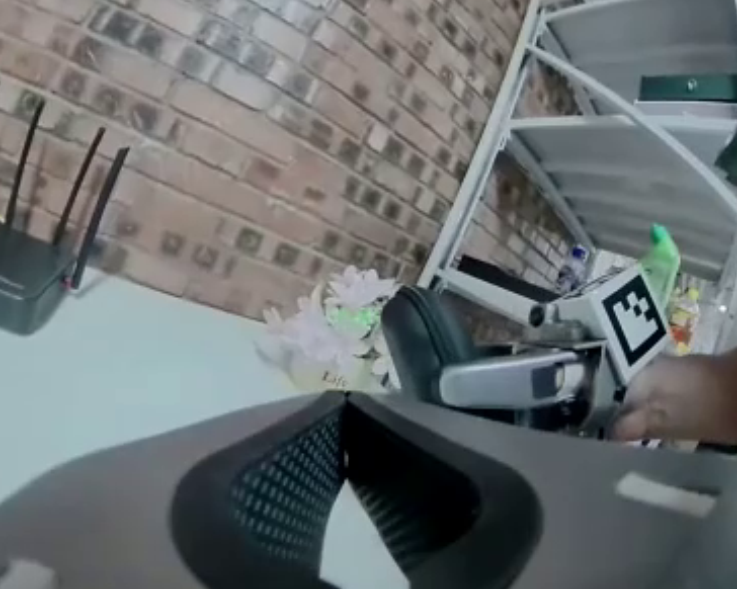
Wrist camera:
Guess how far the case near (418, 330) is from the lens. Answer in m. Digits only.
0.209

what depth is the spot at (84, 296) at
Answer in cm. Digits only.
32.9

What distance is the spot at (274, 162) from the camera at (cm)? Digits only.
49.6

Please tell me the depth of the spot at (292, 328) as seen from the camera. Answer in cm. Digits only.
39.9

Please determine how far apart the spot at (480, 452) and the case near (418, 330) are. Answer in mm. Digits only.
138

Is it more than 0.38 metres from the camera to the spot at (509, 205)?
Yes

